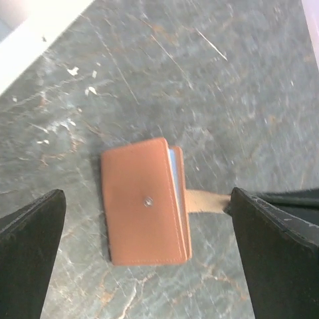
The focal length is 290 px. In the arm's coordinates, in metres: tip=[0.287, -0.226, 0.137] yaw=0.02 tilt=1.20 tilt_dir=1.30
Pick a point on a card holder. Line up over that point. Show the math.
Card holder: at (144, 209)
Spot straight below the gripper: (61, 208)
Offset right in the image ~ 0.053 m
Offset up in the image ~ -0.002 m
Image right, in the arm's axes = (cos(yaw), sin(yaw)) = (cos(0.02), sin(0.02)) = (1.000, 0.020)
Image up, in the arm's axes = (-sin(yaw), cos(yaw)) = (-0.020, 1.000)
Move = offset right * image right + offset up * image up = 0.053 * (1.000, 0.020) + (-0.002) * (-0.020, 1.000) = (0.053, -0.001) m
Target = tip + move = (0.287, -0.226) + (0.053, -0.001) = (0.340, -0.227) m
Length of the move = sqrt(0.053**2 + (-0.001)**2) = 0.053 m
Lined up before the move (within 0.02 m)? 0.053 >= 0.02, so no
